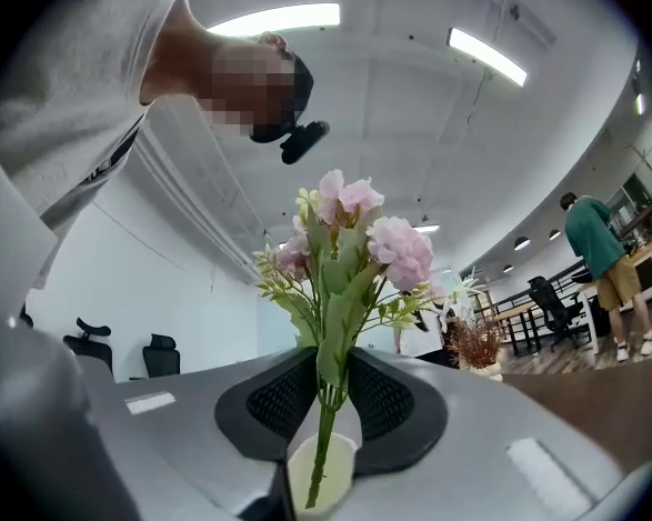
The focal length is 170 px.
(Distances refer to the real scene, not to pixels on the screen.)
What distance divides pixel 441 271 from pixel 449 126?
10.808ft

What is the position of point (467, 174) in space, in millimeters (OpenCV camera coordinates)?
(2991, -1858, 2697)

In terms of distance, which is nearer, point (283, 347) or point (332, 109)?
point (332, 109)

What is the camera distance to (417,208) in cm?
350.0

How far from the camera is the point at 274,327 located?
3.543 meters

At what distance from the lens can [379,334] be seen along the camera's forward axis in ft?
10.795

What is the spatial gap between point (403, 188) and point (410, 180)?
0.221m

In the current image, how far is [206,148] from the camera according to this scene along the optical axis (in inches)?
79.98

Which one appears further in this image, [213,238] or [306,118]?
[213,238]

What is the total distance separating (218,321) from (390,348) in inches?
132.76

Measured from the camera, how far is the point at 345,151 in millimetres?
2465

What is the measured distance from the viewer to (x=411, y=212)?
3499mm

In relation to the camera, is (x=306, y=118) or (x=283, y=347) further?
(x=283, y=347)

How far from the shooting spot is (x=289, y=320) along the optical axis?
3.595 metres

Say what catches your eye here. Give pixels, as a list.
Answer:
- green stem (324,442)

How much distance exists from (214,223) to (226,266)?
1.382m

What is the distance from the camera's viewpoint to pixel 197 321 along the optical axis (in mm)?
2137

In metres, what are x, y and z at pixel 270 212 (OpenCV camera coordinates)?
(-1.193, -1.022, 3.458)
